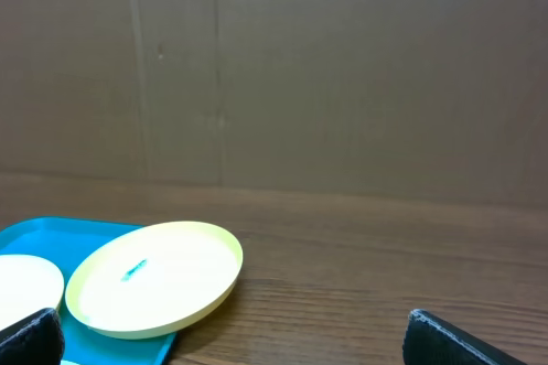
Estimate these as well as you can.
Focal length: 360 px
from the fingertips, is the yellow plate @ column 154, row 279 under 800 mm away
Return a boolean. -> true
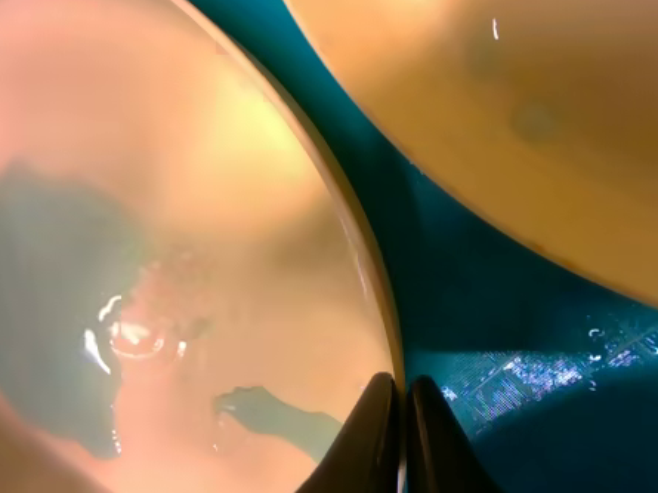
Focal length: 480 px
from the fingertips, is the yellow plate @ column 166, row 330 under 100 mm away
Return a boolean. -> true
